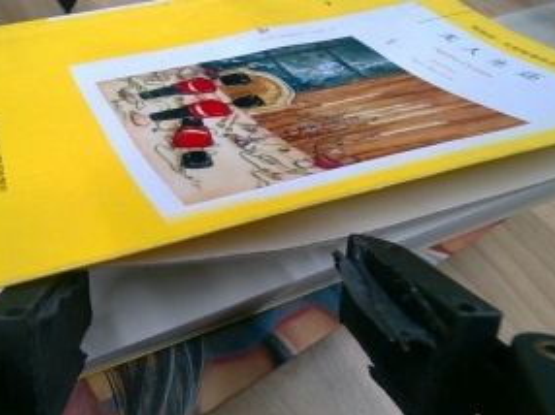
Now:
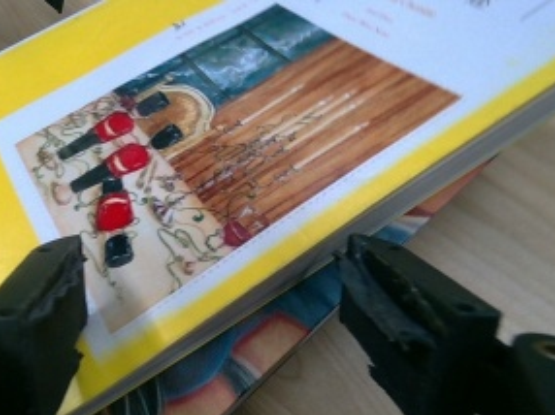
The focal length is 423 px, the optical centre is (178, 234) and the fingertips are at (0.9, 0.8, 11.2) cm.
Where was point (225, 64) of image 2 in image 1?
[305, 67]
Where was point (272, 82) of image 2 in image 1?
[349, 87]
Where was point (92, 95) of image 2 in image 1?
[176, 63]
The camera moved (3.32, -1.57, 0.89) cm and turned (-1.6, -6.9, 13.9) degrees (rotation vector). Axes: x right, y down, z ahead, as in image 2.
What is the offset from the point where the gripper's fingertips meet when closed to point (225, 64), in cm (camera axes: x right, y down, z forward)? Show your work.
Same point in image 1: (305, 67)
Lens distortion: small
Without the rotation = (305, 67) rotated by (1.6, 6.9, -13.9) degrees = (316, 13)
Shift in x = 316 - 225 = 91 px
Pixels from centre = 316 - 178 = 138 px
Depth = (focal length * move right - pixels from centre * move ahead) / shift = (423 * 3.32 - 138 * 0.89) / 91 = (1404.36 - 122.82) / 91 = 1281.54 / 91 = 14.1 cm
Right of the camera = (x - centre x) * depth / focal length = (225 - 178) * 14.1 / 423 = 1.6 cm
Down from the camera = (y - centre y) * depth / focal length = (64 - 234) * 14.1 / 423 = -5.7 cm
Offset = (right, down, depth) - fingertips = (1.6, -5.7, 14.1) - (0.9, 0.8, 11.2) = (0.7, -6.5, 2.9) cm
Between the fingers? no
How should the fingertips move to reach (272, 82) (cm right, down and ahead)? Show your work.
Same point in image 1: (349, 87)
Lens distortion: small
Without the rotation = (349, 87) rotated by (1.6, 6.9, -13.9) degrees = (368, 20)
Shift in x = 368 - 272 = 96 px
Pixels from centre = 368 - 178 = 190 px
Depth = (focal length * move right - pixels from centre * move ahead) / shift = (423 * 3.32 - 190 * 0.89) / 96 = (1404.36 - 169.1) / 96 = 1235.26 / 96 = 12.9 cm
Right of the camera = (x - centre x) * depth / focal length = (272 - 178) * 12.9 / 423 = 2.9 cm
Down from the camera = (y - centre y) * depth / focal length = (82 - 234) * 12.9 / 423 = -4.6 cm
Offset = (right, down, depth) - fingertips = (2.9, -4.6, 12.9) - (0.9, 0.8, 11.2) = (2.0, -5.4, 1.7) cm
Between the fingers? no
